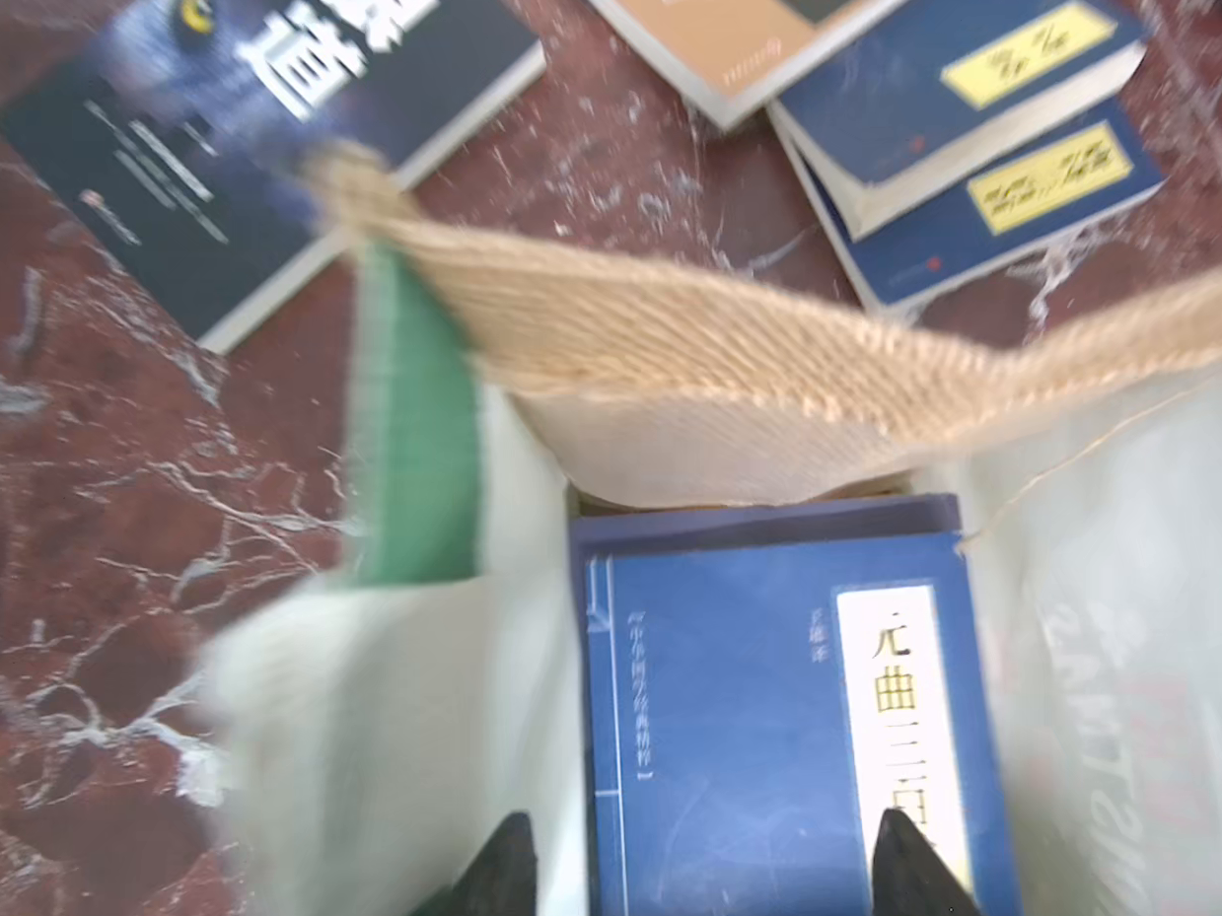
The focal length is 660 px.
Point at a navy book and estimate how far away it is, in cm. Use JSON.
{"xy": [325, 32], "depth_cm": 32.3}
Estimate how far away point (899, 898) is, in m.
0.080
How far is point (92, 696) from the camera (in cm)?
27.7
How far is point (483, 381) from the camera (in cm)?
10.3
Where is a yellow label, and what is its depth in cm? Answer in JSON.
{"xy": [1075, 28], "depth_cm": 34.8}
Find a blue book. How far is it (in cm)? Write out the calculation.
Location: (1003, 52)
Opposite edges: (908, 4), (1007, 149)
Apparent span = sqrt((1007 - 908)^2 + (149 - 4)^2) = 176 px
Physical span ≈ 9.4 cm
Distance from the camera = focal length * physical span / apparent span = 660 * 9.4 / 176 = 35.2 cm
